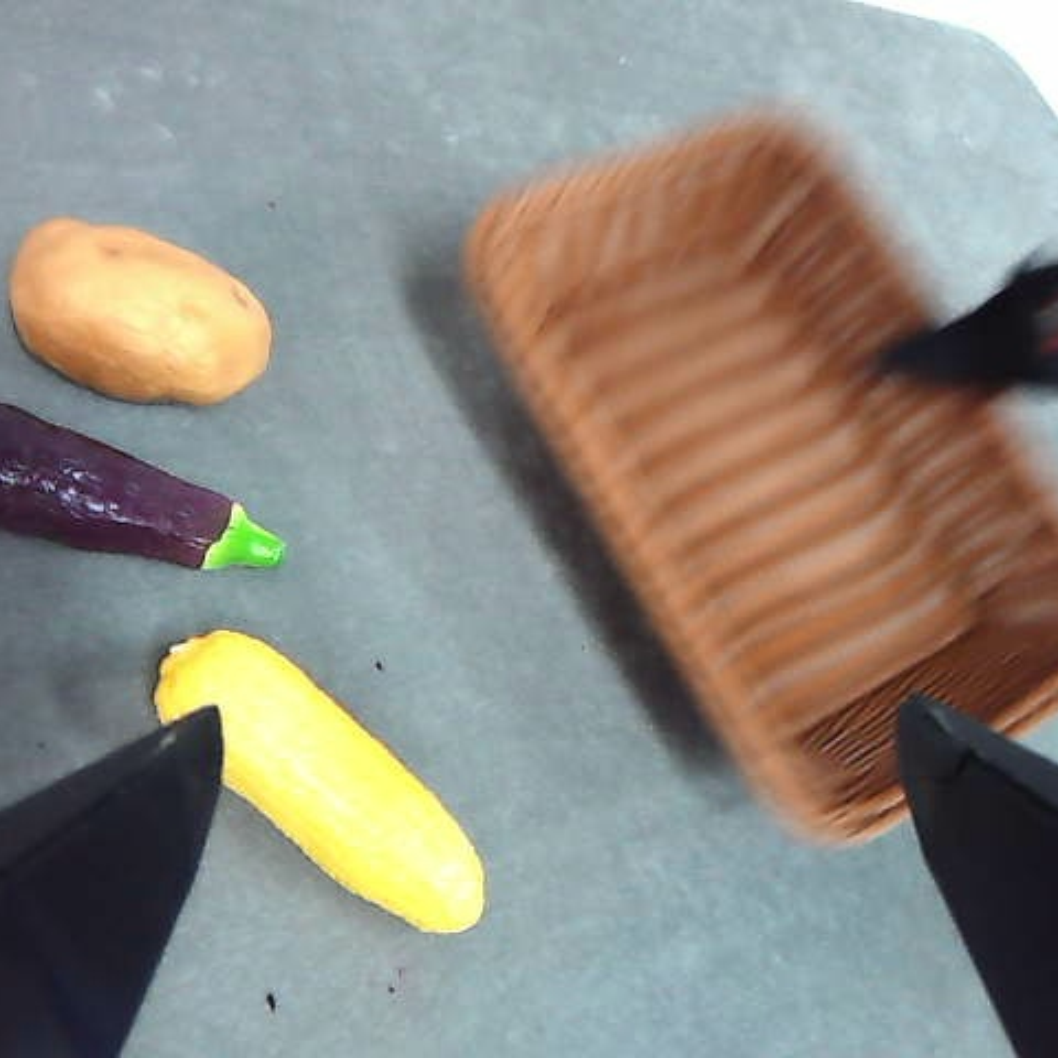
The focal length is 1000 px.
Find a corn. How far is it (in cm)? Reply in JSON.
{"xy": [314, 774], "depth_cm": 32.1}
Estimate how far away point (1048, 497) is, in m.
0.44
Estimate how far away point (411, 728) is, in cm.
38.5
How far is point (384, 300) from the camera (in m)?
0.49
